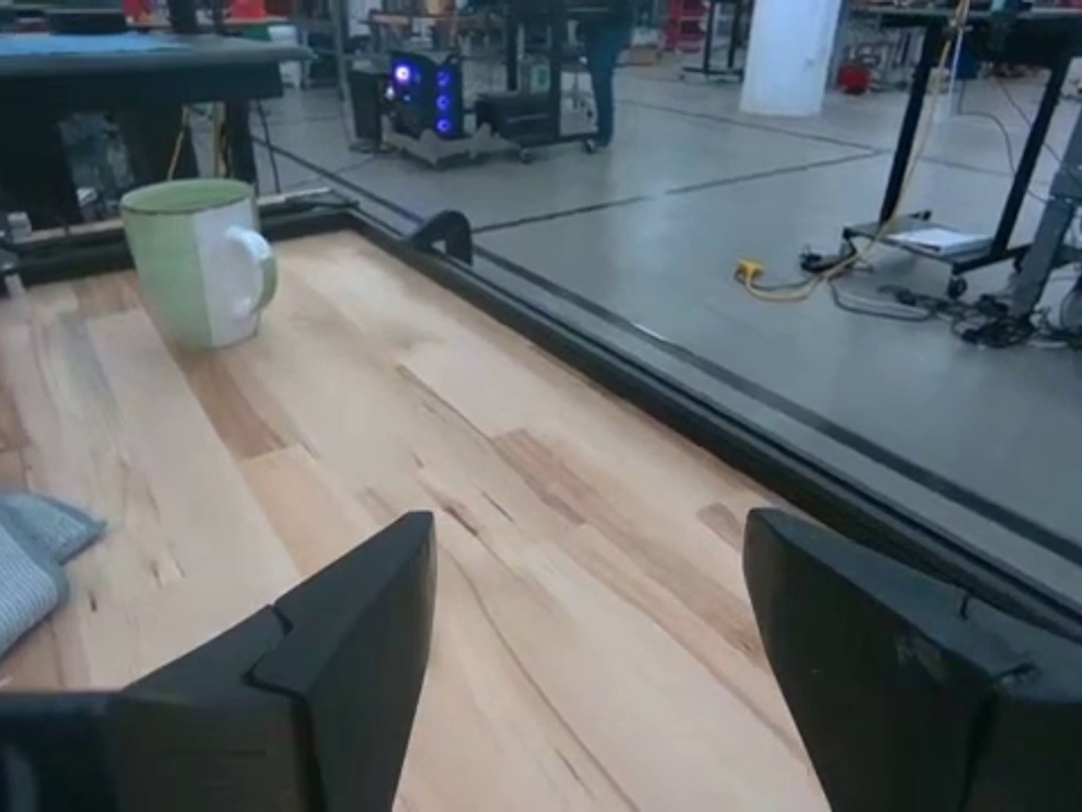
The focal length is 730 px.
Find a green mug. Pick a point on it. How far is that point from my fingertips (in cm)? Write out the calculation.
Where the fingertips would meet: at (592, 534), depth ≈ 10.9 cm
Green mug: at (206, 260), depth ≈ 48.7 cm
Forward = object depth - fingertip depth = 48.7 - 10.9 = 37.8 cm
Right of the fingertips ≈ -22.1 cm
Down from the fingertips ≈ -11.8 cm
Straight-line distance = √(forward² + right² + down²) = √(37.8² + (-22.1)² + (-11.8)²) = 45.3 cm
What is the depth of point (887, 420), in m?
2.10
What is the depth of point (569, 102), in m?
5.11
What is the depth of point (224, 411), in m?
0.46
